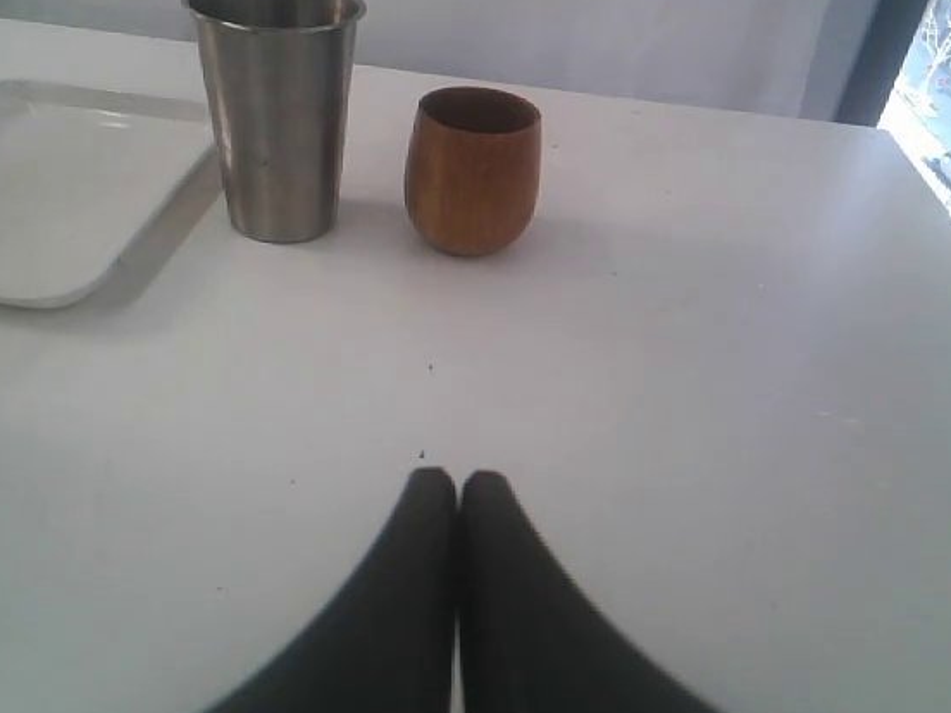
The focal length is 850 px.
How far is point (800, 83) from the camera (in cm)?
73.4
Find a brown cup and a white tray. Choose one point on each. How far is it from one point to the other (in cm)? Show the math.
Brown cup: at (472, 167), depth ≈ 44.6 cm
White tray: at (31, 181), depth ≈ 52.4 cm
Offset in the image plane ≈ 26.8 cm
Depth offset = 52.4 - 44.6 = 7.8 cm
Straight-line distance = sqrt(offset in the image plane^2 + depth offset^2) = sqrt(26.8^2 + 7.8^2) = 27.9 cm
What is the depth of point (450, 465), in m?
0.355
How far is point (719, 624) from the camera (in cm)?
30.2
